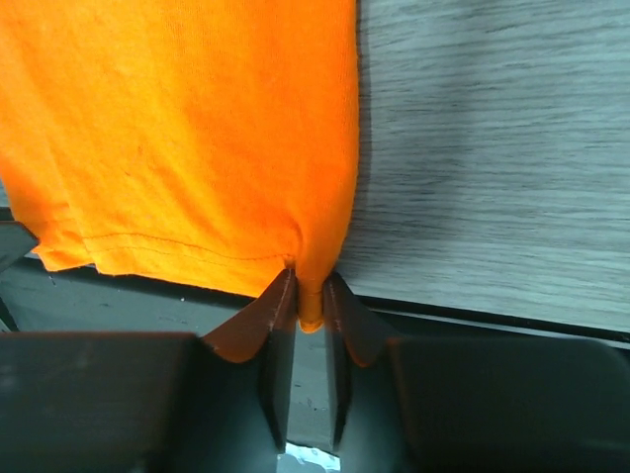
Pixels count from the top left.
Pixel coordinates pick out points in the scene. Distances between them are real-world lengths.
The distance separating pixel (x=577, y=295) and pixel (x=171, y=46) is roughly 144 millimeters.
Relative to the camera, pixel (x=240, y=341) sits at a depth of 81 millimeters.
From the camera, pixel (x=148, y=186) is more distant than pixel (x=333, y=233) by 22 millimeters.
The depth of pixel (x=244, y=280) is 157 millimeters.
Pixel (x=71, y=205) lies at roughly 167 millimeters from the camera.
